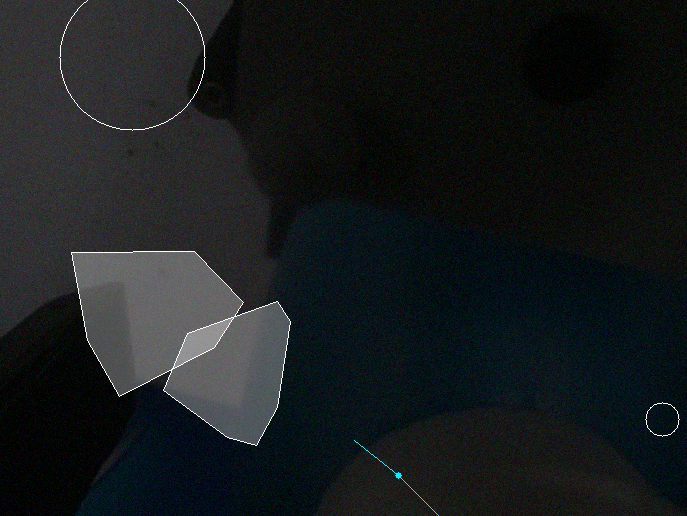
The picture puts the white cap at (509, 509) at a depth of 5.0 centimeters.
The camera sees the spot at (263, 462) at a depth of 7.6 centimeters.
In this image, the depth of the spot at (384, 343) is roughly 6.8 centimeters.
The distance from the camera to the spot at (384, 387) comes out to 6.7 centimeters.
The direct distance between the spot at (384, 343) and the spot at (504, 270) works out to 1.7 centimeters.
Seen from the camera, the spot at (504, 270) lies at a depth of 6.7 centimeters.
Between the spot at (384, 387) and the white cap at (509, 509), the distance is 2.1 centimeters.
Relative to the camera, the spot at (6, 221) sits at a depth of 34.7 centimeters.
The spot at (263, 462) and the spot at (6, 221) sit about 34.2 centimeters from each other.
